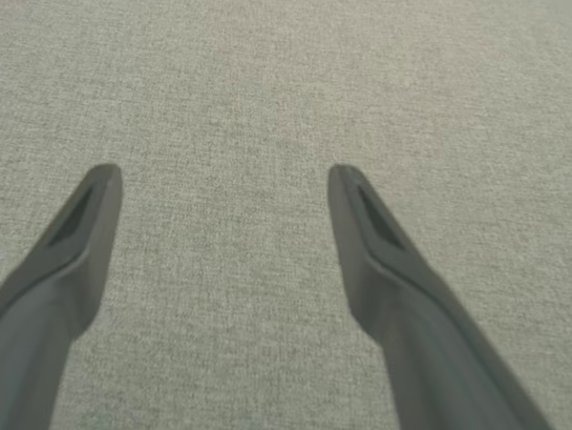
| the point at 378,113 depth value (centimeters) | 25.7 |
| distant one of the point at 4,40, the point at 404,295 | point at 4,40 |
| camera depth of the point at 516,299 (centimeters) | 20.8 |
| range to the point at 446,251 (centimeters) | 21.3 |
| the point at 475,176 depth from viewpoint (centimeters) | 24.2 |
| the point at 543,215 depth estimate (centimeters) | 23.5 |
